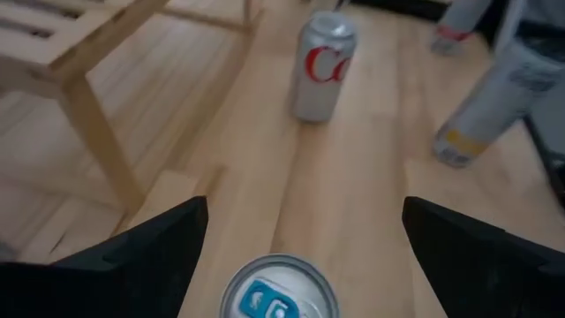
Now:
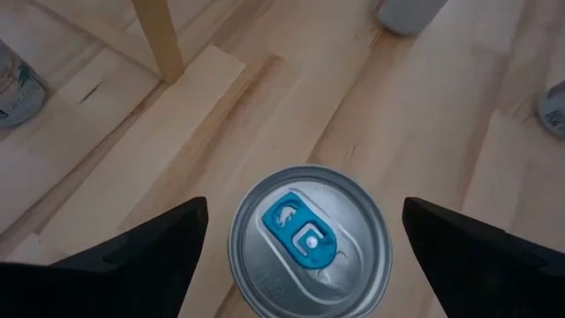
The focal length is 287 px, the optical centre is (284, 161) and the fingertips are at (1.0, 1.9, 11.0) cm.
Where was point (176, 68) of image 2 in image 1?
[136, 200]
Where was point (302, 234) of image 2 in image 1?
[271, 310]
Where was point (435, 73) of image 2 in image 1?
[352, 145]
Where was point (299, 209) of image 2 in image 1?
[265, 291]
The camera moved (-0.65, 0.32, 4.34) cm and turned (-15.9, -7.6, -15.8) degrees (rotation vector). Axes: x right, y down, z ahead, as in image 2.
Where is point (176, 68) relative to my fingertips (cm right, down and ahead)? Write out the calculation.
In image 1: (136, 200)
Lens distortion: small
With the camera's turn undone = (136, 200) rotated by (15.9, 7.6, 15.8) degrees = (185, 85)
Disparity in y = 85 - 68 = 17 px
Pixels from centre = 85 - 161 = -76 px
Depth = (focal length * move down - pixels from centre * move ahead) / disparity = (287 * 0.32 - (-76) * 4.34) / 17 = (91.84 - (-329.84)) / 17 = 421.68 / 17 = 24.8 cm
Right of the camera = (x - centre x) * depth / focal length = (176 - 284) * 24.8 / 287 = -9.3 cm
Down from the camera = (y - centre y) * depth / focal length = (68 - 161) * 24.8 / 287 = -8.0 cm
From the fingertips = (right, down, depth) - fingertips = (-9.3, -8.0, 24.8) - (1.0, 1.9, 11.0) = (-10.3, -9.9, 13.8) cm
Is that point where the fingertips would close? no
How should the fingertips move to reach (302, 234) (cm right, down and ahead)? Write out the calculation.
In image 1: (271, 310)
Lens distortion: small
With the camera's turn undone = (271, 310) rotated by (15.9, 7.6, 15.8) degrees = (282, 217)
Disparity in x = 282 - 302 = -20 px
Pixels from centre = 282 - 284 = -2 px
Depth = (focal length * move right - pixels from centre * move ahead) / disparity = (287 * (-0.65) - (-2) * 4.34) / (-20) = (-186.55 - (-8.68)) / (-20) = -177.87 / (-20) = 8.9 cm
Right of the camera = (x - centre x) * depth / focal length = (302 - 284) * 8.9 / 287 = 0.6 cm
Down from the camera = (y - centre y) * depth / focal length = (234 - 161) * 8.9 / 287 = 2.3 cm
From the fingertips = (right, down, depth) - fingertips = (0.6, 2.3, 8.9) - (1.0, 1.9, 11.0) = (-0.4, 0.4, -2.1) cm
Is that point where the fingertips would close? yes
